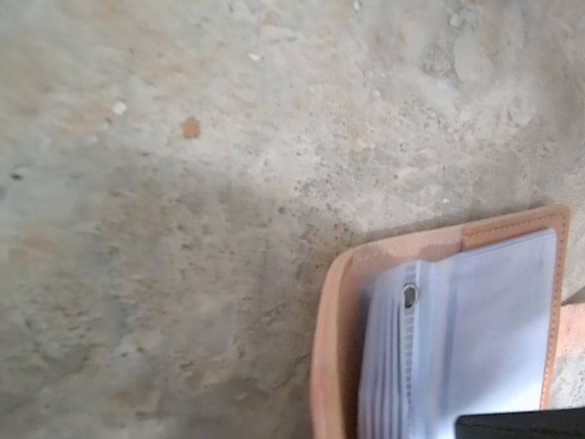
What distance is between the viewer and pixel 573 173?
16.6cm

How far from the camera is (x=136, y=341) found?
9.4 cm

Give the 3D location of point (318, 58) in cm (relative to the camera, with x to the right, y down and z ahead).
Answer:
(0.6, -3.2, 10.7)

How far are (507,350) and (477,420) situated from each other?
0.04 metres

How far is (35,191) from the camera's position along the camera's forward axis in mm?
85

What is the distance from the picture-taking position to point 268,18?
10.1 cm

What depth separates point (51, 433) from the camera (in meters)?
0.09

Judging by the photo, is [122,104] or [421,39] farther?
[421,39]

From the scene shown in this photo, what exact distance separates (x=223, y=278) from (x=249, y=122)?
3.0 cm

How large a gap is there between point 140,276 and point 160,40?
4.0 cm

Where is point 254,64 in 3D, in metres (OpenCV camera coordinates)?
(-0.007, -0.028, 0.100)

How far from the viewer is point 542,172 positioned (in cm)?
15.6

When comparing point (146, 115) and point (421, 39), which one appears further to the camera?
point (421, 39)

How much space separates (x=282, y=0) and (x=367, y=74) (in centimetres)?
2.5

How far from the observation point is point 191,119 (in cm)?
9.5

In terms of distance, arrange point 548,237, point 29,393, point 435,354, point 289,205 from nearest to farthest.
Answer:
point 29,393 → point 289,205 → point 435,354 → point 548,237

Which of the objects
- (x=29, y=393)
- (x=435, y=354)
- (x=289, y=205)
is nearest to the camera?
(x=29, y=393)

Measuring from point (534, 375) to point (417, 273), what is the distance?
8.8 cm

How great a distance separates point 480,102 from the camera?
5.30 inches

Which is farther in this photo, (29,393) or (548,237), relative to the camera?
(548,237)

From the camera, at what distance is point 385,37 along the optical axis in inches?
4.53

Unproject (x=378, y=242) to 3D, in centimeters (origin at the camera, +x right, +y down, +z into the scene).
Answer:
(2.3, 0.6, 11.8)

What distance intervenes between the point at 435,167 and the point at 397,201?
0.02m
